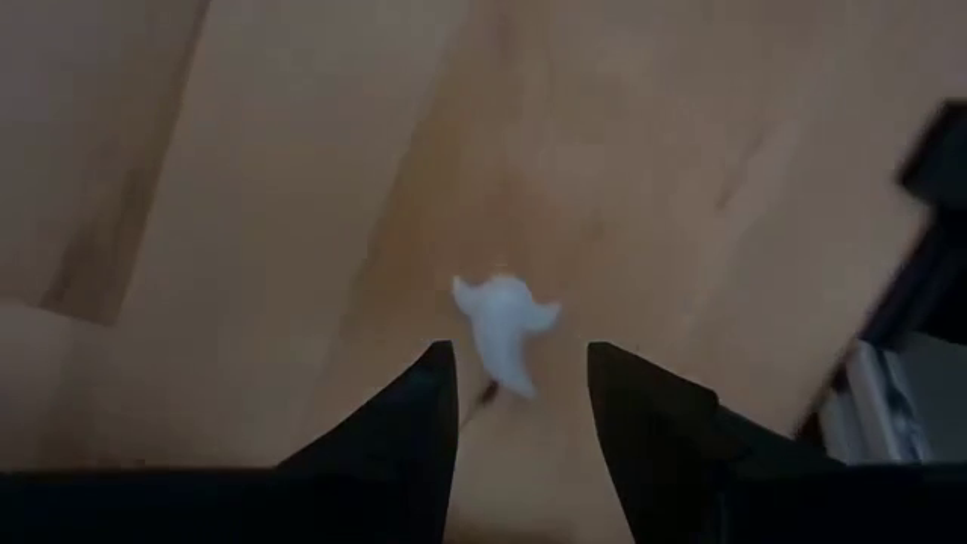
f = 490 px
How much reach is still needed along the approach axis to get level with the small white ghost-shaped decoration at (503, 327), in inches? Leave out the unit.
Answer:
0.8
